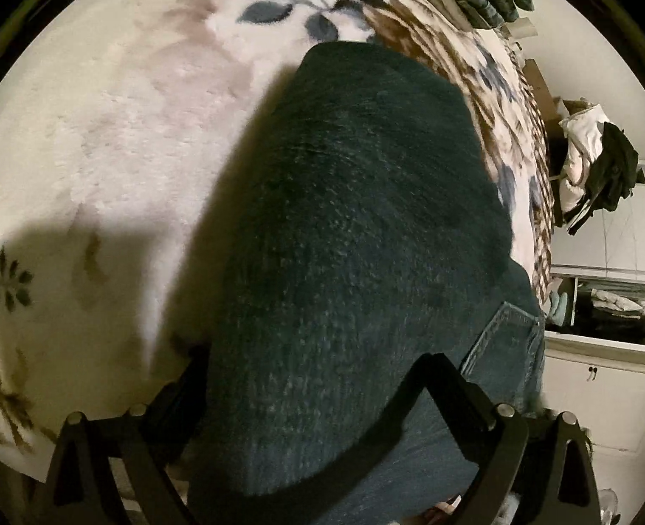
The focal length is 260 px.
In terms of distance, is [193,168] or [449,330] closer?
[193,168]

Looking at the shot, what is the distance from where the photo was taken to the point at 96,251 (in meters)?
0.06

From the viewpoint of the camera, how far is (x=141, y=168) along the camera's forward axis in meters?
0.07

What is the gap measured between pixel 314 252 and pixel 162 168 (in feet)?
0.19

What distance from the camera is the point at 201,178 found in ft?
0.25

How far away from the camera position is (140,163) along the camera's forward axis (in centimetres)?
6.4

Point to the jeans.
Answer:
(347, 255)

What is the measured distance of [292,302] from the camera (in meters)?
0.07

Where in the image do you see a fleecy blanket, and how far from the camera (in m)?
(119,131), 0.057 m

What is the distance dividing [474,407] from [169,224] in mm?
121

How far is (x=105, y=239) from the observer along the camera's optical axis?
63 millimetres

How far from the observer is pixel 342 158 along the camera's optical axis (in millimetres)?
77

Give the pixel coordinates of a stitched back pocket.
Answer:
(505, 348)

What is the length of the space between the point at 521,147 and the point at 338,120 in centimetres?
26.0

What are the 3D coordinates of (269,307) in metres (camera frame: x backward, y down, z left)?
(-0.067, 0.012, 0.014)

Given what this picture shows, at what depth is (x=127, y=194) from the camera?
64 mm

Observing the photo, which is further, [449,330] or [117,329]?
[449,330]

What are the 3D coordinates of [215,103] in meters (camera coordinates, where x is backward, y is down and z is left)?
(-0.072, -0.056, 0.037)

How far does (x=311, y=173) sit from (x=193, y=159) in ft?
0.13
